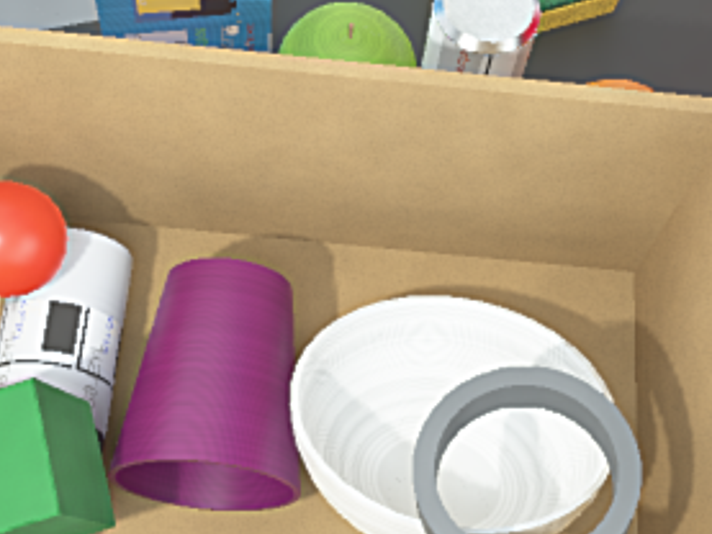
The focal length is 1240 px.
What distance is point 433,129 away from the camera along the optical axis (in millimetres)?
583

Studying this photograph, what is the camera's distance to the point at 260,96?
0.57 m

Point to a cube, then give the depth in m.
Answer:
(8,473), 0.507 m

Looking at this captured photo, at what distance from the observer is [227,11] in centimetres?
70.1

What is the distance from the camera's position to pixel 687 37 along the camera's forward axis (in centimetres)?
77.9

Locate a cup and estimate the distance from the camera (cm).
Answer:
(214, 394), 56.7 cm

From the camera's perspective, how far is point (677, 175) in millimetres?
604

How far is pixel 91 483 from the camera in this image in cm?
54.1

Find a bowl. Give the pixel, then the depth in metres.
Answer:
(389,396), 0.654 metres
